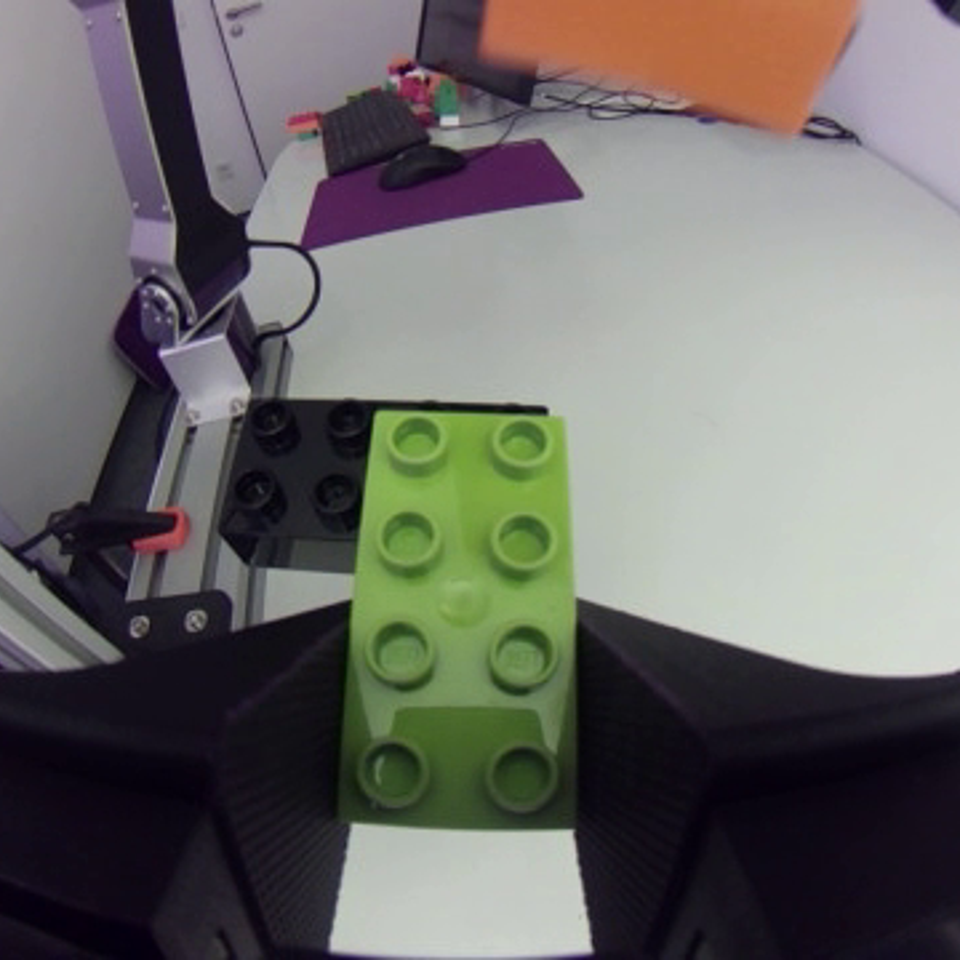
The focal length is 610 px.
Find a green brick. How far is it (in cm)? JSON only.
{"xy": [460, 665], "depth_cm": 8.4}
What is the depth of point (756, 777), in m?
0.04
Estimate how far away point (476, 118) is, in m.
0.96
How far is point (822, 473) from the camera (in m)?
0.36
